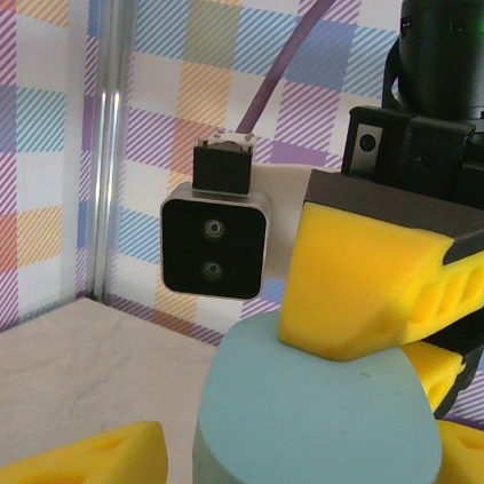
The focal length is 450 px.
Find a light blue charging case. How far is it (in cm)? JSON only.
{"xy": [317, 451], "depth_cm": 6.5}
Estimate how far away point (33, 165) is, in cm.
66.5
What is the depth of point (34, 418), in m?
0.51
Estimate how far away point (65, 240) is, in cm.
77.2
